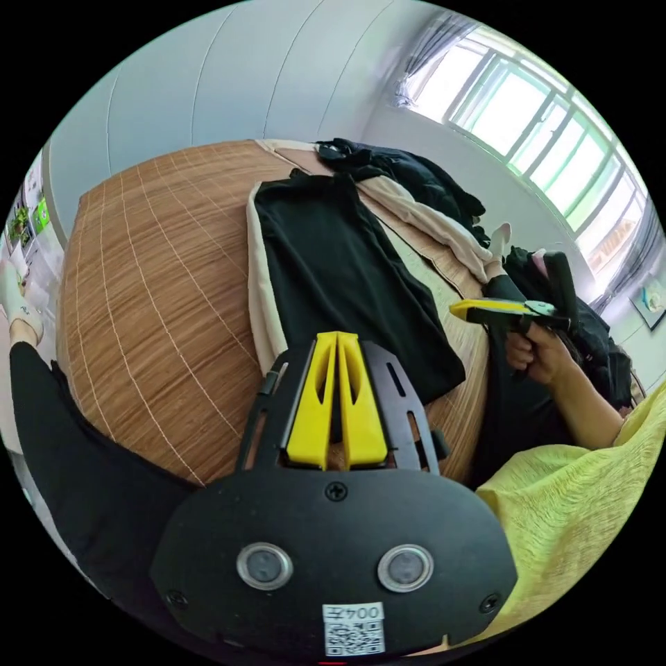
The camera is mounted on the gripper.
Estimate the distance between the camera and point (328, 232). Measure in cm. No need to be exact. Just the number. Answer: 40
Which of these is closer to the viewer: point (189, 357) or point (458, 423)? Answer: point (189, 357)
Measure how far point (328, 232) and point (374, 249) are from each other. Measure in cm. No need to be exact. Just the number. Answer: 11
